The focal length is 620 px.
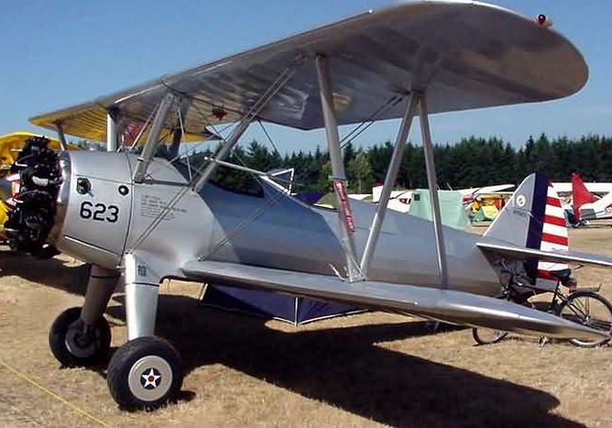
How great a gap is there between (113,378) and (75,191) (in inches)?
58.9

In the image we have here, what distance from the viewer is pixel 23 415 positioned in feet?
14.5

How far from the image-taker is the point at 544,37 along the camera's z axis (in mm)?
3711

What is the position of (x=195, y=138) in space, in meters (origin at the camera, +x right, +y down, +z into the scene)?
(-1.38, -0.94, 7.84)

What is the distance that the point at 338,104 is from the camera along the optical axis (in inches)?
231

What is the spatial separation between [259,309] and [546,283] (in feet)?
11.6

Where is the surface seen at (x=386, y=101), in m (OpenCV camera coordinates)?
(0.72, -1.02, 5.60)

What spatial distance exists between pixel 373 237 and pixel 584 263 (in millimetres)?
2856

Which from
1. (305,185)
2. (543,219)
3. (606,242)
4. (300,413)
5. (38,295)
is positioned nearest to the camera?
(300,413)

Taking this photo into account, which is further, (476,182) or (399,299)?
(476,182)

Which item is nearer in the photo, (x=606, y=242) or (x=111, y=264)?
(x=111, y=264)

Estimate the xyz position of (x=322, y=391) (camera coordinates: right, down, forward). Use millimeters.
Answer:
(131, 1450, 5097)

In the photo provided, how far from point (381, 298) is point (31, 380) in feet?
10.5

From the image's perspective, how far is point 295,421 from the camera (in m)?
4.34

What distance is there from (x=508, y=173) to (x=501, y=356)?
73387 millimetres

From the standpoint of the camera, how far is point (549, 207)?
26.2 ft

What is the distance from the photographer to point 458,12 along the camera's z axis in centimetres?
348

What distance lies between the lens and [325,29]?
13.4 feet

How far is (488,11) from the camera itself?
3416mm

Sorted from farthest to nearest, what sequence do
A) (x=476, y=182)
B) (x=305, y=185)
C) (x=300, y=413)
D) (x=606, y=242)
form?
(x=476, y=182) > (x=606, y=242) > (x=305, y=185) > (x=300, y=413)

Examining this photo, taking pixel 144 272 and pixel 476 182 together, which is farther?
pixel 476 182

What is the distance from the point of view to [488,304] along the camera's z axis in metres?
3.50

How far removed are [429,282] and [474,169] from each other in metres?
70.7
